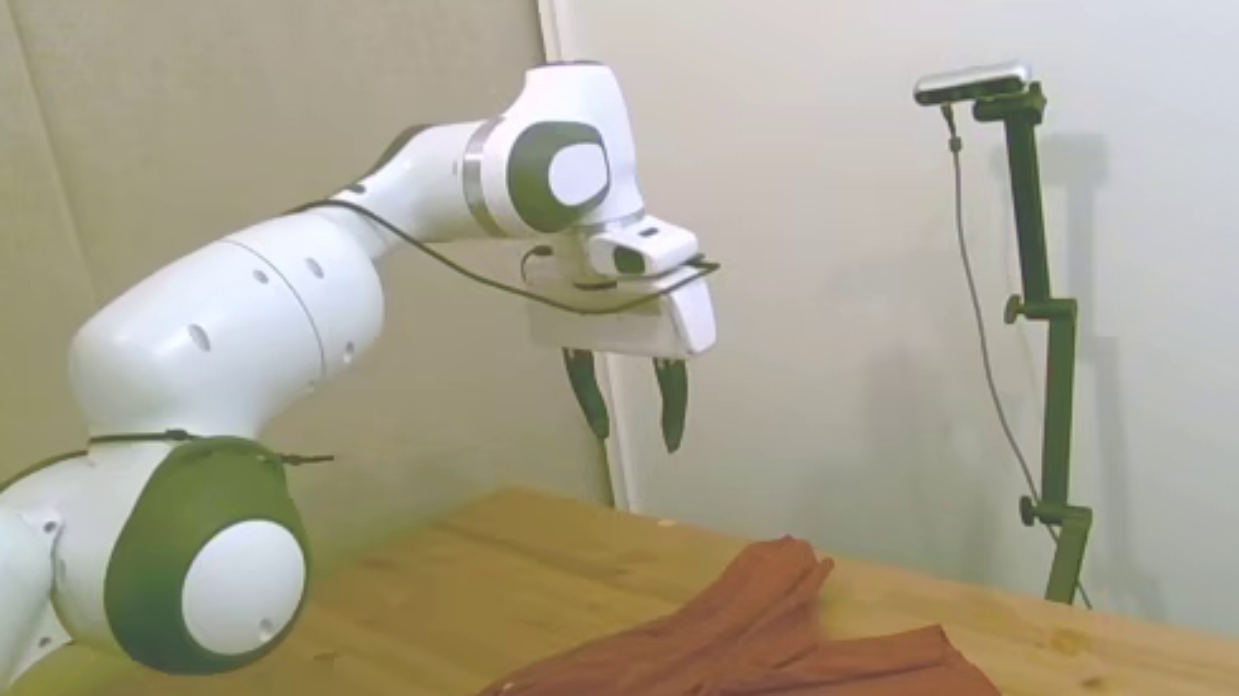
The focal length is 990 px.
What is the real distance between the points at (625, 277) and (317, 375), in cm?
31.2
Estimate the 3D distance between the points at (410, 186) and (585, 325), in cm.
20.6
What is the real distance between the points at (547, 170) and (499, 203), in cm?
4.4
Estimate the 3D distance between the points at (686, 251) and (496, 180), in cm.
17.8
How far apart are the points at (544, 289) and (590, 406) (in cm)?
12.1
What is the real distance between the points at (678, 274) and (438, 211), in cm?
20.2
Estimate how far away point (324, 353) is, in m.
0.589
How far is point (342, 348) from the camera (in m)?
0.600
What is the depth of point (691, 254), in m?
0.845
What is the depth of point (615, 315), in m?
0.883
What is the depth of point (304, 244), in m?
0.586
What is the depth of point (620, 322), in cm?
88.2
